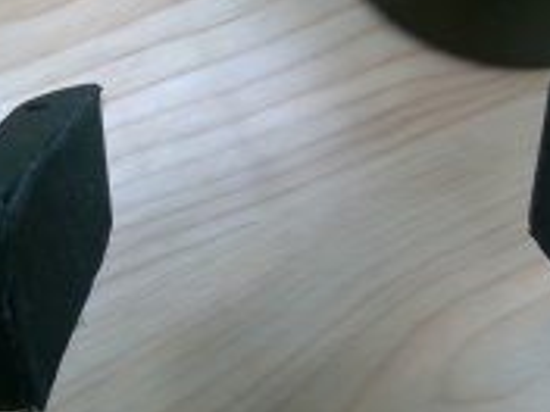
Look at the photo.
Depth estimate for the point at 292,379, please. 0.126 meters
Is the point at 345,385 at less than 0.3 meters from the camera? yes
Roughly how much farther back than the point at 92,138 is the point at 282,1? 0.055 meters
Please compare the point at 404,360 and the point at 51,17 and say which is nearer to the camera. the point at 404,360
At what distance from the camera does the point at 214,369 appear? 0.127 meters
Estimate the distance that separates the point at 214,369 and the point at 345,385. 0.024 meters
